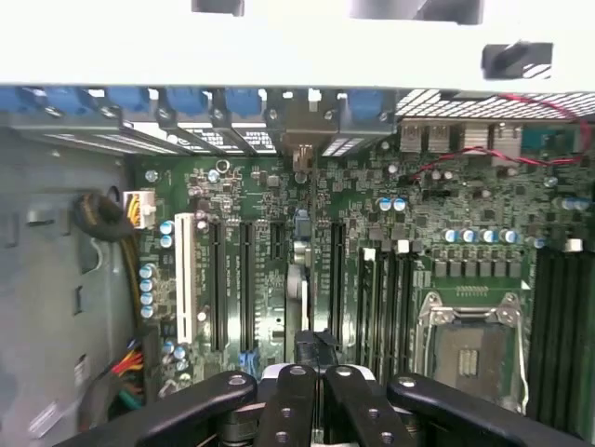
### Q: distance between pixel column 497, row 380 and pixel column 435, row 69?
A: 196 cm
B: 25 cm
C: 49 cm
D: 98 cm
B: 25 cm

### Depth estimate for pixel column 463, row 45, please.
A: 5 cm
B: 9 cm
B: 9 cm

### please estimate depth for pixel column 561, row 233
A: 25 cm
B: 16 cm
A: 25 cm

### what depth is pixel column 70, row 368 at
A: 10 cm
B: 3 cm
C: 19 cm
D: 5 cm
C: 19 cm

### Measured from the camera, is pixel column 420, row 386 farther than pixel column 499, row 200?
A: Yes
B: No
B: No

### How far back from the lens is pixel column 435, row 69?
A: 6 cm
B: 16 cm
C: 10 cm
C: 10 cm

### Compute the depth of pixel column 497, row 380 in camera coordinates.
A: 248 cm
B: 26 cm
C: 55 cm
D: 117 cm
B: 26 cm

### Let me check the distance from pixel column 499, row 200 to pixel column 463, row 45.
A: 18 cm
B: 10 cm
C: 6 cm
A: 18 cm

